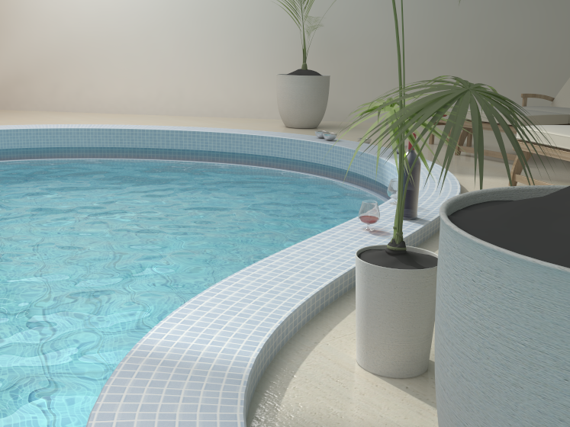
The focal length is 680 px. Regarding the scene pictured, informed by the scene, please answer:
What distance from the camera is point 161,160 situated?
7.17 metres

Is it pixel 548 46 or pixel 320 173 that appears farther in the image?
pixel 548 46

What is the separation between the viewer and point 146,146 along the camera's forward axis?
7.14 m

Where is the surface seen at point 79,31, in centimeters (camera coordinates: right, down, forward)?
(-289, -256, 932)

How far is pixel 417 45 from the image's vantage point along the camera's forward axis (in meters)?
8.96

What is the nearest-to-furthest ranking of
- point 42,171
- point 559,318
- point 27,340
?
1. point 559,318
2. point 27,340
3. point 42,171

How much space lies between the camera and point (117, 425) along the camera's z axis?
149 centimetres

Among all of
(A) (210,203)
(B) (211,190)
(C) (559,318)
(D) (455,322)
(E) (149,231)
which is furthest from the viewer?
(B) (211,190)

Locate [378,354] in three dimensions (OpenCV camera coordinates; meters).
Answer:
(0.26, 0.40, 1.93)

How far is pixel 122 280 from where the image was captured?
3406mm

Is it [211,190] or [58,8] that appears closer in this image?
[211,190]

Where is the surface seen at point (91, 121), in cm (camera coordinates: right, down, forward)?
(-244, -116, 842)

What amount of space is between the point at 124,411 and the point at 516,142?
1.07 metres

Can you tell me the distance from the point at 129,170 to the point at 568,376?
602cm

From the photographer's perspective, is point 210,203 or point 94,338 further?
point 210,203

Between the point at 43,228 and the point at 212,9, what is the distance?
559 centimetres

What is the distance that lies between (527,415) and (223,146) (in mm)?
6267

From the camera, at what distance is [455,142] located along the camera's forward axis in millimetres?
1476

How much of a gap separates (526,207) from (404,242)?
863 millimetres

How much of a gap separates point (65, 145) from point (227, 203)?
2.68 metres

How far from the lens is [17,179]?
19.4 feet

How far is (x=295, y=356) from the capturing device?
2048 mm

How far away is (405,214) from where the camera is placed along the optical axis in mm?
3445
